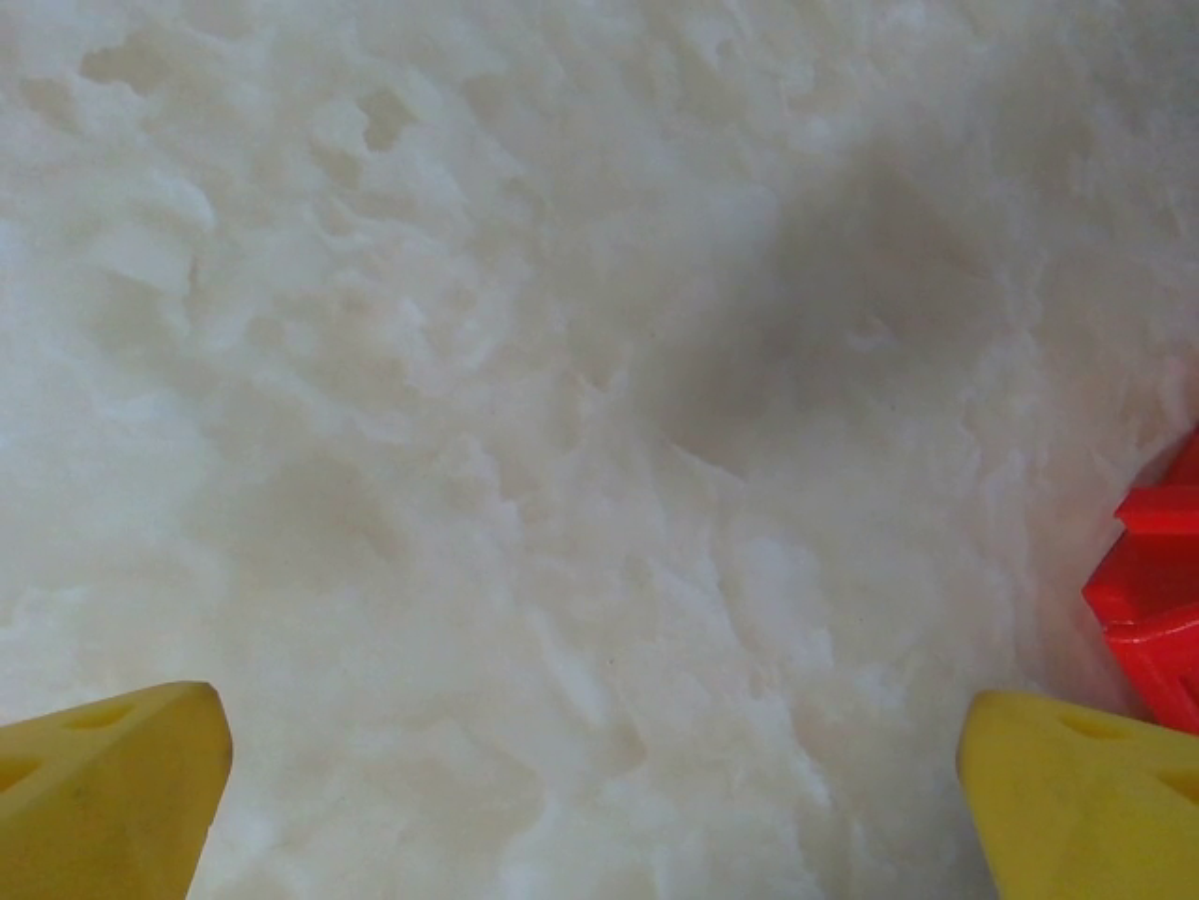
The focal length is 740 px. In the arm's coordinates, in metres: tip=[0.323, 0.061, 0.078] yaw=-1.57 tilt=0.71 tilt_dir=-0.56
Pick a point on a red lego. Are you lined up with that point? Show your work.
Red lego: at (1143, 591)
Spot straight below the gripper: (458, 658)
Gap right in the picture ≈ 0.192 m
Gap up in the picture ≈ 0.012 m
Picture right, in the arm's axes = (cos(yaw), sin(yaw)) = (cos(-1.57), sin(-1.57)) = (0.001, -1.000)
Picture up, in the arm's axes = (-sin(yaw), cos(yaw)) = (1.000, 0.001)
Move = gap right * picture right + gap up * picture up = 0.192 * (0.001, -1.000) + 0.012 * (1.000, 0.001) = (0.012, -0.192) m
Goal = tip + move = (0.323, 0.061) + (0.012, -0.192) = (0.335, -0.131) m
Distance to move = sqrt(0.012^2 + (-0.192)^2) = 0.192 m
Lined up (within 0.02 m)? 0.192 >= 0.02, so no
